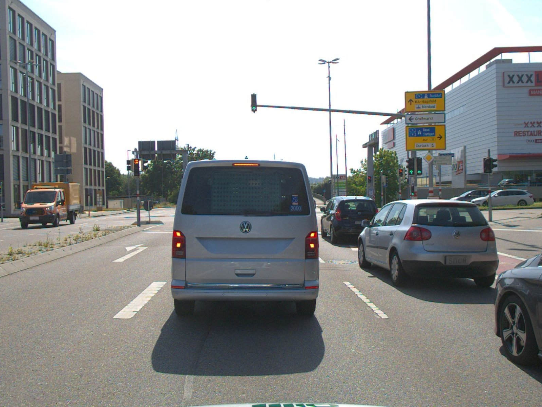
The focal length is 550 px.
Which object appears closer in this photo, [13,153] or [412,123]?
[412,123]

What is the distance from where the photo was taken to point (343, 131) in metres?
75.1

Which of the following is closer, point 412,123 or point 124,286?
point 124,286

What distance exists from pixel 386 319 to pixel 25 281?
6.60m

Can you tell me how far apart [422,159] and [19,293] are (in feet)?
79.4

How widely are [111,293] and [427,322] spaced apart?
4.89 metres

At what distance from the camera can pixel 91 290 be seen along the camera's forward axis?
9.05 meters

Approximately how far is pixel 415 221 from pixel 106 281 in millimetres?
5573

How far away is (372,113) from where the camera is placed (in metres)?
27.5

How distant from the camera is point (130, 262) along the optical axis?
510 inches

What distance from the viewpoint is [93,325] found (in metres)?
6.59

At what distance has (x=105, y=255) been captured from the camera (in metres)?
14.4

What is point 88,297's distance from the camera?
8.31 meters

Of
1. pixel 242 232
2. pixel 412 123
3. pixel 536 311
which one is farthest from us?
pixel 412 123

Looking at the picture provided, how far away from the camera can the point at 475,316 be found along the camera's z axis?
23.4ft

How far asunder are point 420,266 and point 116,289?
5086 millimetres

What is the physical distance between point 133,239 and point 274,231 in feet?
45.9

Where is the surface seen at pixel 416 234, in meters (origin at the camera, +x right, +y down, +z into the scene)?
(2.44, 0.49, 9.22)

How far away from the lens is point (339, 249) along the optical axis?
16.1m

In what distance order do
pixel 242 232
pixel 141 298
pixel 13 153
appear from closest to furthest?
pixel 242 232 → pixel 141 298 → pixel 13 153

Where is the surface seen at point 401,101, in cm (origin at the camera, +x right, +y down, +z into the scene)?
(651, -483, 2737)

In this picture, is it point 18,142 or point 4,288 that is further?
point 18,142

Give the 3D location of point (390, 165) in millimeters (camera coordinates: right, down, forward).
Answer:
(16096, -4918, 73896)
